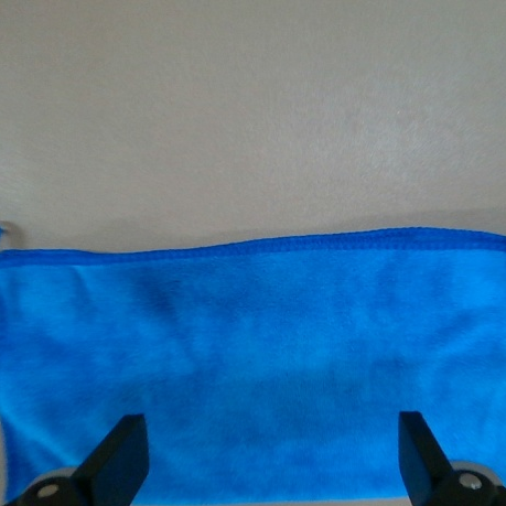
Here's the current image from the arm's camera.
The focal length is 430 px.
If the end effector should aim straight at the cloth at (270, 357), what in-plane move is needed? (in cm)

left: 0.5, up: 0.3

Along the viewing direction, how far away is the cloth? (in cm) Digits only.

23.0

